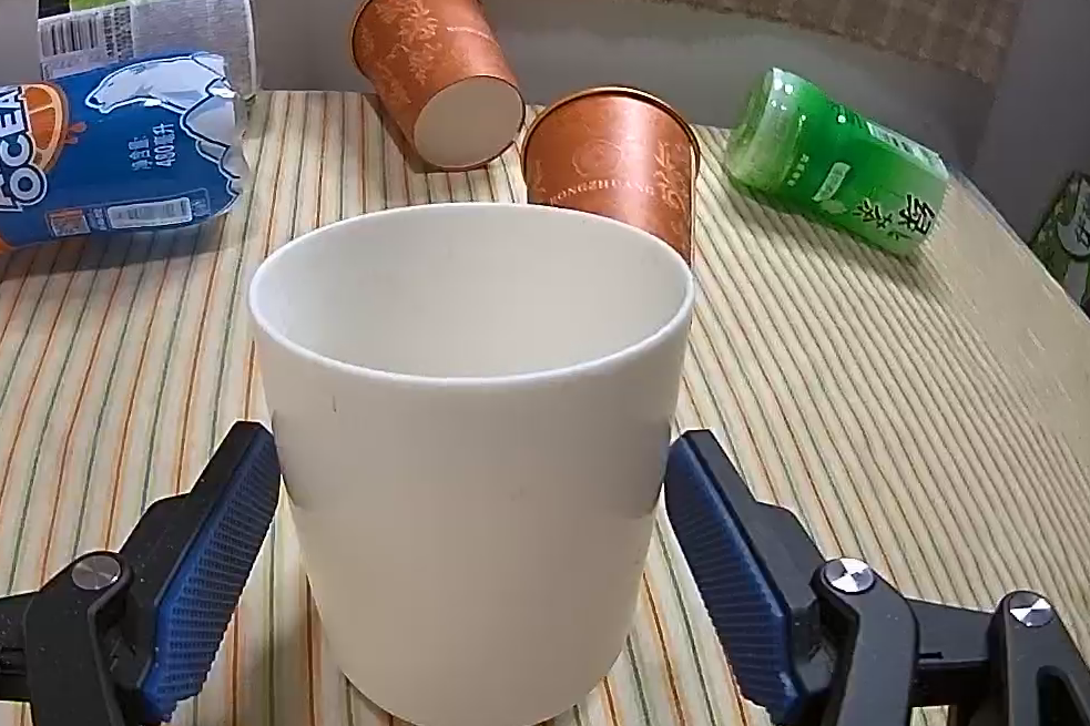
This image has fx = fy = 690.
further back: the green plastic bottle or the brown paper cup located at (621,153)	the green plastic bottle
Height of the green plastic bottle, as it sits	6.0 centimetres
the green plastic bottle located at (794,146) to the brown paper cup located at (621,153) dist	13.9 centimetres
